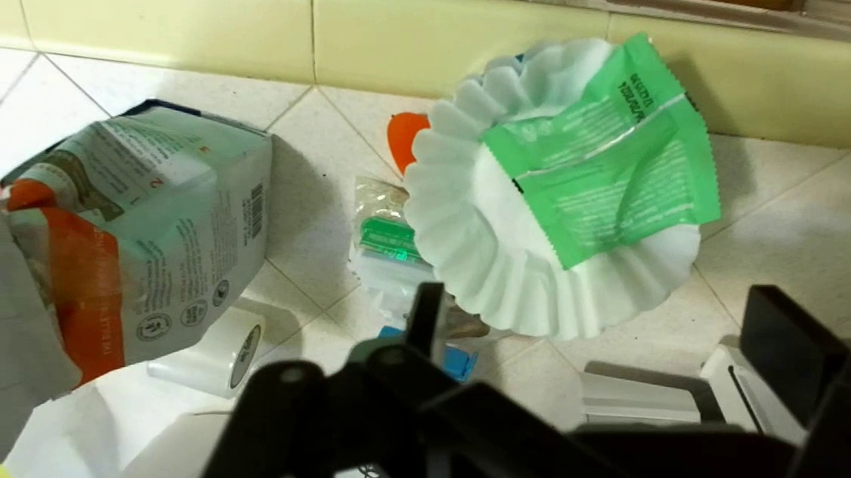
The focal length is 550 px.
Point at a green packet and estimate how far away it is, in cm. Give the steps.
Pixel: (609, 165)
Edges: (535, 215), (698, 113)
Apparent span = √((698 − 535)² + (215 − 113)²) = 192 px
Real span ≈ 9.2 cm
Distance = focal length × real span ÷ apparent span = 550 × 9.2 ÷ 192 = 26.4 cm
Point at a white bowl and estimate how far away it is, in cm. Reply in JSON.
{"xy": [481, 241], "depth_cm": 29.2}
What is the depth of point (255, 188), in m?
0.308
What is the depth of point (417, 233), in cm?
26.4
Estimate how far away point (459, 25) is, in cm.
28.9
